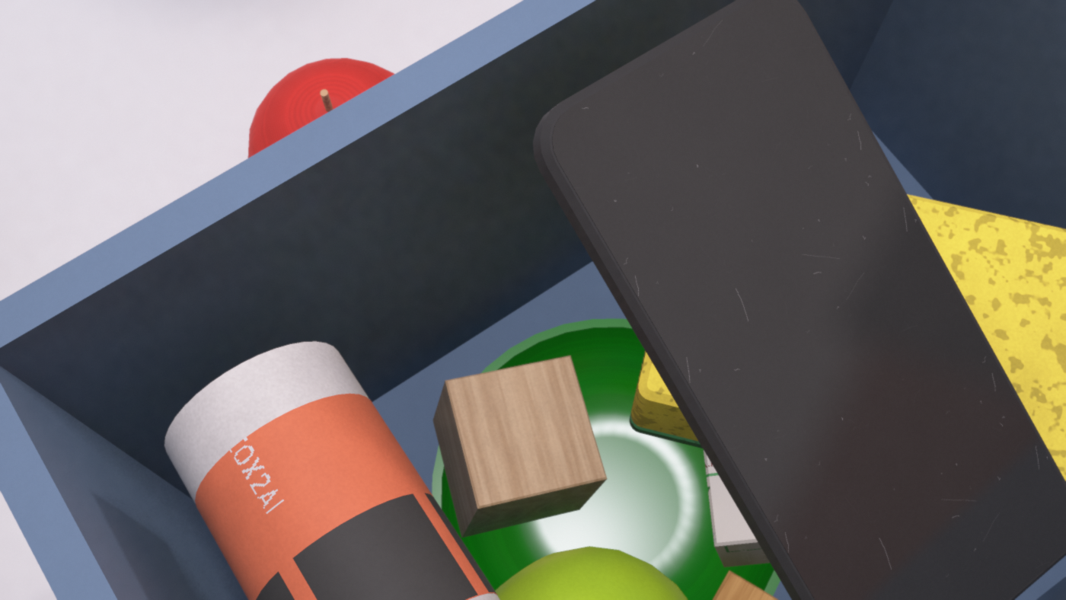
(1) Which object lies further away from the lens, the spot at (857, 128) or the block at pixel (517, 445)? Use a full sentence.
Solution: Checking the spot at (857, 128) against the block at pixel (517, 445), the farther from the camera turns out to be the block at pixel (517, 445).
(2) depth of the spot at (270, 109)
(Unit: centimetres) Round it. Use a full sentence.
Solution: The spot at (270, 109) has a depth from the camera of 39 cm.
(3) What depth would a depth sensor at the camera report for the spot at (962, 284) in centimetres? Round it. Tell me briefly.
Solution: The spot at (962, 284) is at a depth of 29 cm.
(4) How far into the scene is the spot at (809, 138), counting from the camera in centimetres? Round it. Use a full sentence.
Solution: The camera is separated from the spot at (809, 138) by 25 cm.
(5) Depth check: which is nearer the camera, the spot at (43, 569) or the spot at (11, 20)? Use a full sentence.
Solution: Weighing the spot at (43, 569) against the spot at (11, 20) for camera distance, the nearer is the spot at (43, 569).
